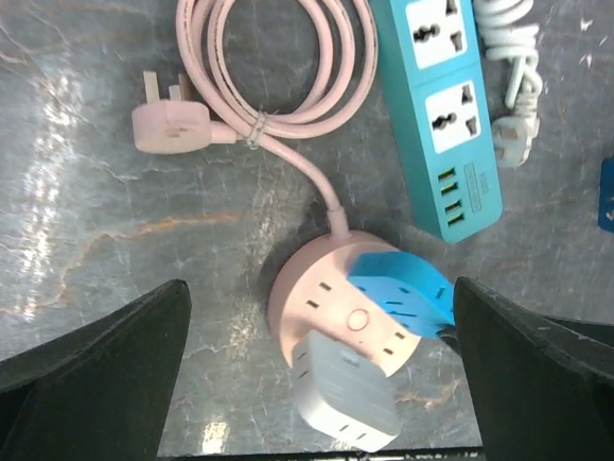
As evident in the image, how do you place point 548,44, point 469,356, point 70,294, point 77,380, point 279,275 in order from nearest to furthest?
1. point 77,380
2. point 469,356
3. point 70,294
4. point 279,275
5. point 548,44

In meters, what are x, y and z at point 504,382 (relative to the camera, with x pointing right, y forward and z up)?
(0.046, 0.104, -0.035)

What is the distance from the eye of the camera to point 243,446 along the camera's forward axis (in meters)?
0.319

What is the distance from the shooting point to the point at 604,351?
0.280ft

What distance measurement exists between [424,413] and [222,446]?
0.537ft

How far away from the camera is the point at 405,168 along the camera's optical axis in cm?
29.1

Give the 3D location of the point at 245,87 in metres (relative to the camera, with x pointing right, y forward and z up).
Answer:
(-0.033, 0.249, 0.077)

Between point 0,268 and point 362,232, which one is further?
point 362,232

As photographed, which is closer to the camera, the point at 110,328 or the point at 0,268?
the point at 110,328

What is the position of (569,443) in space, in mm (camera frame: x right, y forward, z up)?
(45, 76, -36)

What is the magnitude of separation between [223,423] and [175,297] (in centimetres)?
20.5

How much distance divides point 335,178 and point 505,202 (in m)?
0.139

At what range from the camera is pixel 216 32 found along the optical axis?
8.75 inches

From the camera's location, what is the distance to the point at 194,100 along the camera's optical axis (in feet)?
0.791

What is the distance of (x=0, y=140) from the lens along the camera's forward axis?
8.66 inches

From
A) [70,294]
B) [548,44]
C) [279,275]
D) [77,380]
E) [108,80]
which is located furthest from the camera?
[548,44]

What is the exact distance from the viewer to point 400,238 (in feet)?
1.022

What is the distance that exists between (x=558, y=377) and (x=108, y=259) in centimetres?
23.0

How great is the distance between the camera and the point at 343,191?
286 mm

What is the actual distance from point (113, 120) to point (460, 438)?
14.47 inches

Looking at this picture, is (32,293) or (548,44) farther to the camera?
(548,44)

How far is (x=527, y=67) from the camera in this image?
28.1 centimetres

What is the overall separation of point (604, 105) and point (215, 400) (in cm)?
35.6
